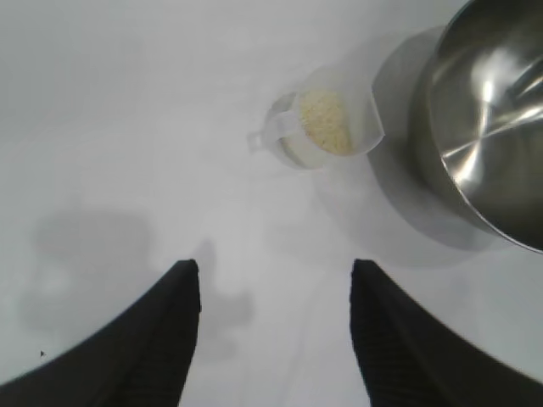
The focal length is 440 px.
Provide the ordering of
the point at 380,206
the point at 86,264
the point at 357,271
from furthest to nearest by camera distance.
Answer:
the point at 380,206 > the point at 86,264 > the point at 357,271

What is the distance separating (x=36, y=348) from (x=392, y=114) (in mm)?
343

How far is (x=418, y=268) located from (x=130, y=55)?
11.99 inches

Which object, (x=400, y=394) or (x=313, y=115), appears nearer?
(x=400, y=394)

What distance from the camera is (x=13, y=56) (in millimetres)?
342

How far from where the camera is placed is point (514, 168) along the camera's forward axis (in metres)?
0.41

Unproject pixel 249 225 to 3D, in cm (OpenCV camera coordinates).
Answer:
(-2.2, 2.8, 36.0)

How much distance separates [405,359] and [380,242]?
308mm

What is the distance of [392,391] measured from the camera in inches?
3.54

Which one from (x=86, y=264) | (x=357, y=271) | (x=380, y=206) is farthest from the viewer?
(x=380, y=206)

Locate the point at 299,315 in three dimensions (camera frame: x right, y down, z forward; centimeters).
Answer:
(1.9, 10.1, 35.7)

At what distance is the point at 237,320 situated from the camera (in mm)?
346

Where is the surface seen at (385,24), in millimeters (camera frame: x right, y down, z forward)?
(102, -159, 415)

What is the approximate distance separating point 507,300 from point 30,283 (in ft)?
1.30

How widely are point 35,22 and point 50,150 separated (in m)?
0.10

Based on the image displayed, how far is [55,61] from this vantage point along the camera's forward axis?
1.141 feet

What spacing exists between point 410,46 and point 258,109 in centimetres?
16.2

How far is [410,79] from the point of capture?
411 millimetres

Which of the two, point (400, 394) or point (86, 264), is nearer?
point (400, 394)

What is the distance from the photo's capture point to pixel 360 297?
11.3 centimetres

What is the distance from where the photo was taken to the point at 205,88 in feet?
1.22

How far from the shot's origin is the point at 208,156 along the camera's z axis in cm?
36.2

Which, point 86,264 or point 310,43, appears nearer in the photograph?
point 86,264
